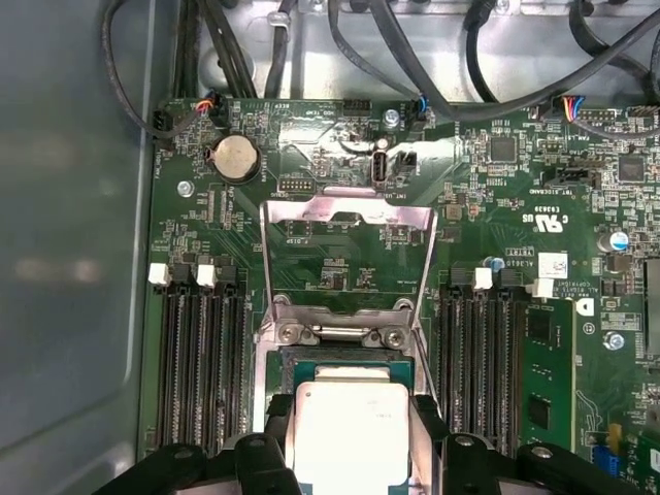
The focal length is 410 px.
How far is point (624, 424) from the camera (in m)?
0.177
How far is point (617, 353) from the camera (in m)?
0.179
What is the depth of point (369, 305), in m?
0.184
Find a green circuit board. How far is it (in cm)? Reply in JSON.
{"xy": [526, 191], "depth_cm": 18.5}
